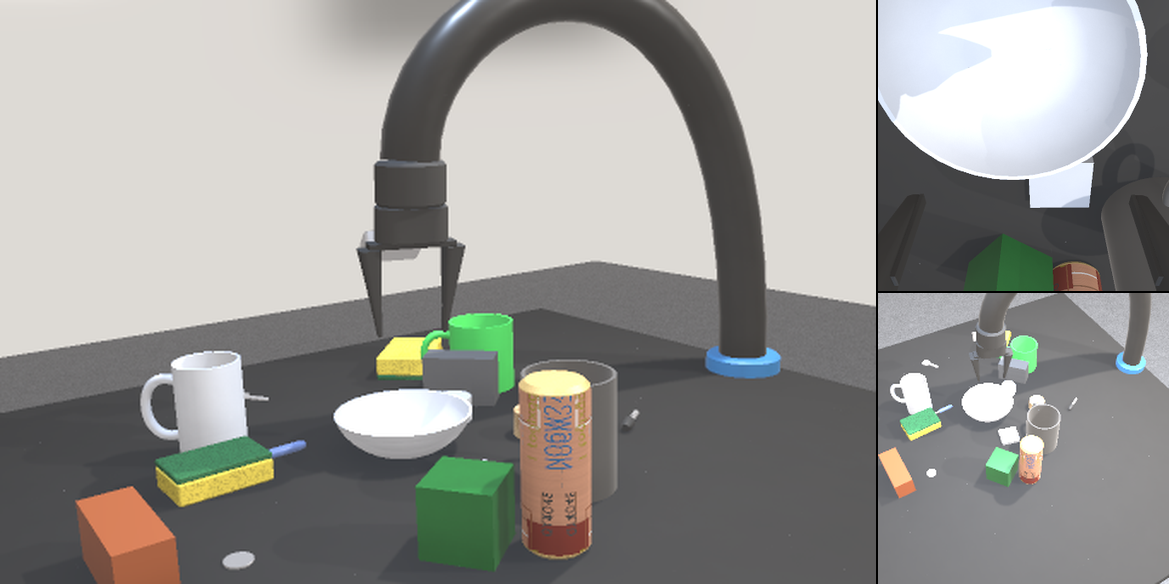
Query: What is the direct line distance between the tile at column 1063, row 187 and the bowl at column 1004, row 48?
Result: Somewhere around 11.8cm.
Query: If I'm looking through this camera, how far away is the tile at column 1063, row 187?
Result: The tile at column 1063, row 187 sits about 24.9cm away.
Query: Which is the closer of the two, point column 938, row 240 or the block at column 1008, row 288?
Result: The block at column 1008, row 288, it seems.
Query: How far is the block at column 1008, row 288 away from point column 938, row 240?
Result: My estimate is 8.5cm.
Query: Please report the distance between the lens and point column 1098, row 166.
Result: Its depth is about 24.6cm.
